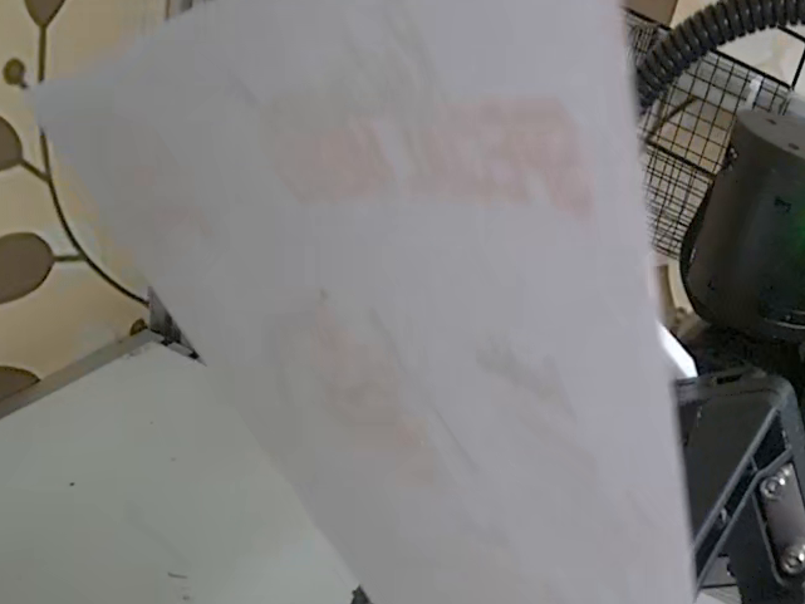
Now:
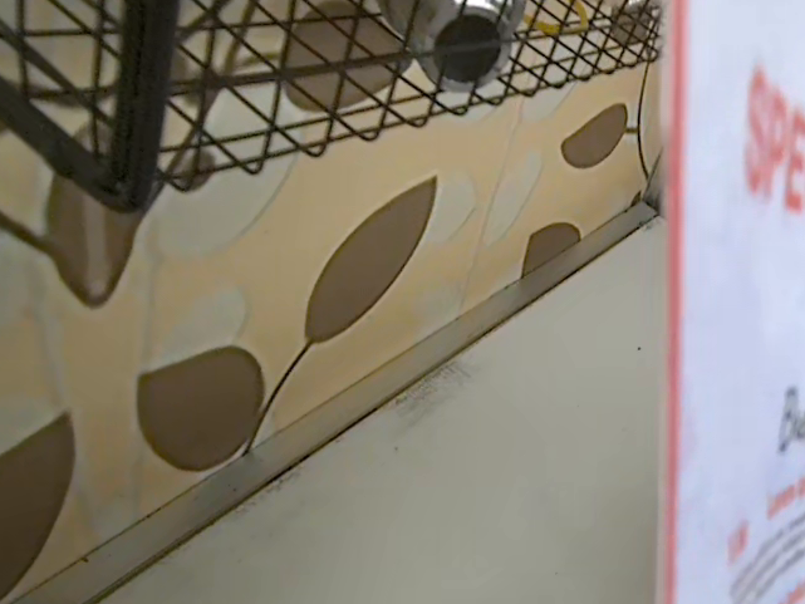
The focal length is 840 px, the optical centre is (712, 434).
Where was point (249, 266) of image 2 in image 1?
out of view
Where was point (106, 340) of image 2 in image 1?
out of view
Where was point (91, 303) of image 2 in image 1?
out of view
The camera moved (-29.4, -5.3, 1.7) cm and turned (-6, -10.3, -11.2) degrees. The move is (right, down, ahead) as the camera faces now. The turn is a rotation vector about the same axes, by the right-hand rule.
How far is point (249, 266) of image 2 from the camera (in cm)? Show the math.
Same point in image 1: out of view, so can't triangulate
Depth by eye ≈ 41.1 cm
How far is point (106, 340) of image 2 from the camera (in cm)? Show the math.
Same point in image 1: out of view, so can't triangulate
Depth by eye ≈ 35.5 cm
